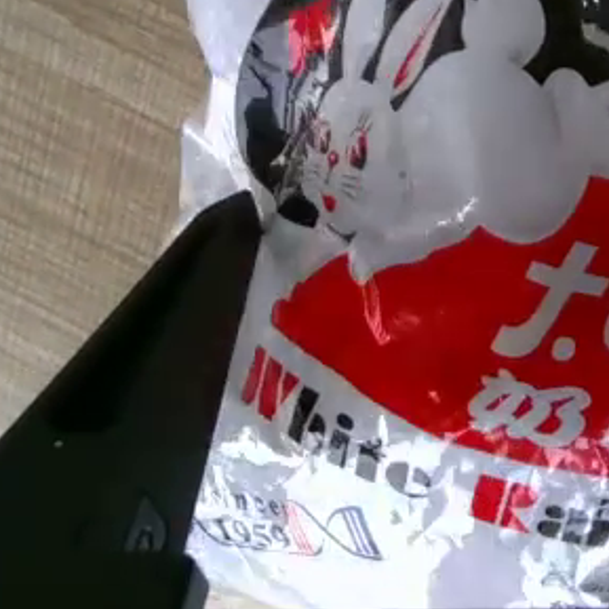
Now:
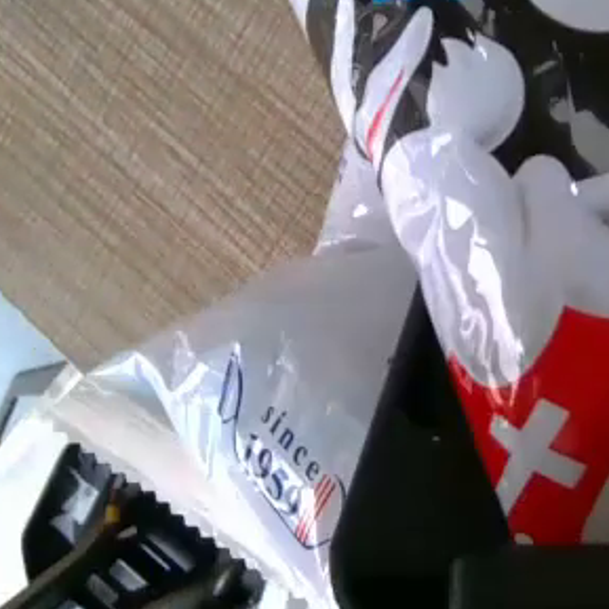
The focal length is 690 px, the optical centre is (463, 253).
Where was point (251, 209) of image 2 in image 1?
hidden
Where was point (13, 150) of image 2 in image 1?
out of view
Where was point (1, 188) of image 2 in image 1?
out of view
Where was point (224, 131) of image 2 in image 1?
[90, 308]
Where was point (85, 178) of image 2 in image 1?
out of view
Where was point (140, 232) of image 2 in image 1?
hidden
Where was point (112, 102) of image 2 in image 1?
out of view
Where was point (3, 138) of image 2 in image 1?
out of view
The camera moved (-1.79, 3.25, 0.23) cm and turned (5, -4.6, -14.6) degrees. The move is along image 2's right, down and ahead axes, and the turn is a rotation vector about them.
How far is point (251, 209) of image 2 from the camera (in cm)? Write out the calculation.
In image 1: hidden, so can't triangulate
Estimated depth: about 14.9 cm
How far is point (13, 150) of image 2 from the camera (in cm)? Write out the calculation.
In image 1: out of view, so can't triangulate
Estimated depth: about 16.9 cm
